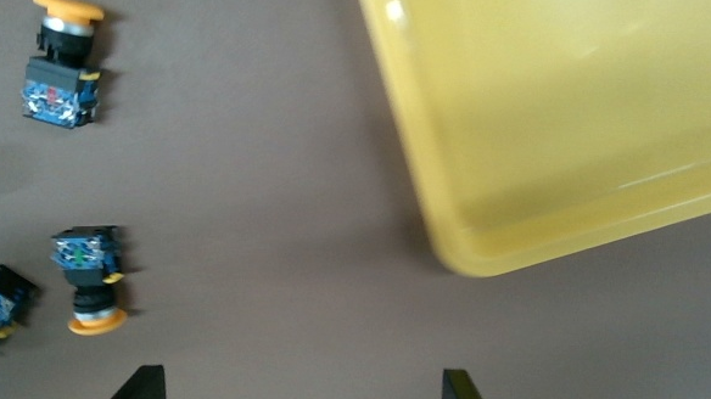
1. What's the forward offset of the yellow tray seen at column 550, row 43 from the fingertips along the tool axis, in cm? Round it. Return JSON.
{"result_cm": 17}
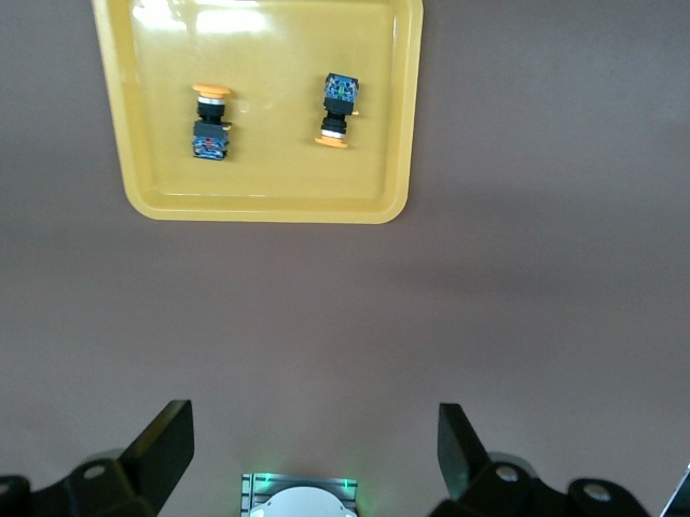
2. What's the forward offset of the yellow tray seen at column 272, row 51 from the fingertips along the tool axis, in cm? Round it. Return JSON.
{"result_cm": 33}
